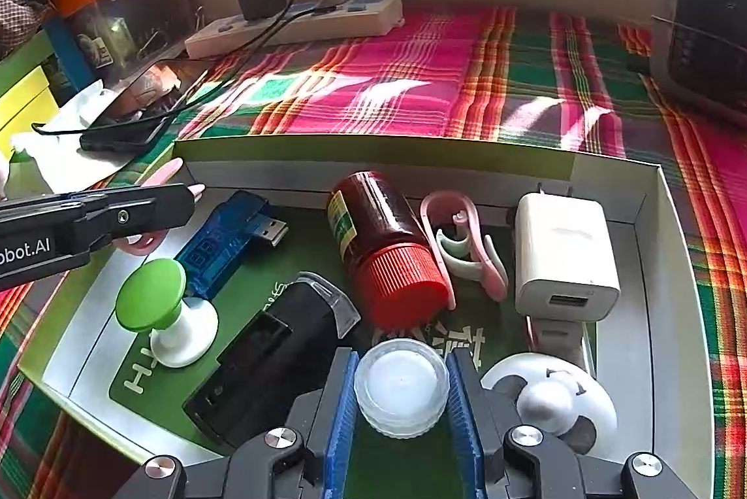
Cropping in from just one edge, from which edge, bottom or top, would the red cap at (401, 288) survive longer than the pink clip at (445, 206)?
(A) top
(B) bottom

(A)

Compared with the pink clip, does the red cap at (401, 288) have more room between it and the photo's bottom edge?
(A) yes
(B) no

(B)

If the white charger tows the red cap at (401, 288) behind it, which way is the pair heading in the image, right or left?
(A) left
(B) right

(B)

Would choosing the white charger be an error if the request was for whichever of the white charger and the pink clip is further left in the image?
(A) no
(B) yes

(B)

